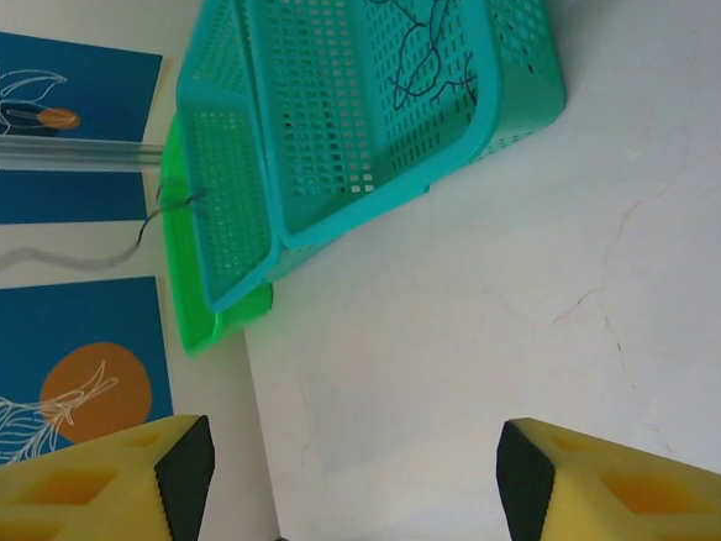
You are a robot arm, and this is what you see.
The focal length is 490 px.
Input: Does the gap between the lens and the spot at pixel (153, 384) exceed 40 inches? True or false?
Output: false
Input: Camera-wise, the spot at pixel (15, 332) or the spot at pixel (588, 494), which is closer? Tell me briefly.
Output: the spot at pixel (588, 494)
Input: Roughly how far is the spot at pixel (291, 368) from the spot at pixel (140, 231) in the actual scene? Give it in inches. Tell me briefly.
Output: Somewhere around 16.3 inches.
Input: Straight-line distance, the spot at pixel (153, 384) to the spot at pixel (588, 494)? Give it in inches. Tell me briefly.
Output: Looks like 33.4 inches.
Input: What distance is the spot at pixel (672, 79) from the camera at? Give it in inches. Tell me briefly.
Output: Depth: 9.7 inches.
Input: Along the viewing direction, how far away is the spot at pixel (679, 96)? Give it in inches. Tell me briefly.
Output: About 9.7 inches from the camera.
